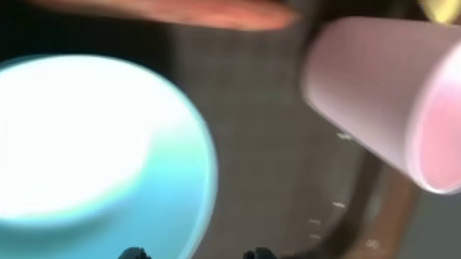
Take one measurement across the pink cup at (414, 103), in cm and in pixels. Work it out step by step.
Real span: about 6.7 cm
Endpoints: (407, 175), (422, 22)
Span in pixels = sqrt((422 - 407)^2 + (175 - 22)^2) = 154 px
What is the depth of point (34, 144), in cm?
20.2
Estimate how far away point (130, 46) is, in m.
0.211
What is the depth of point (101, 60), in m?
0.160
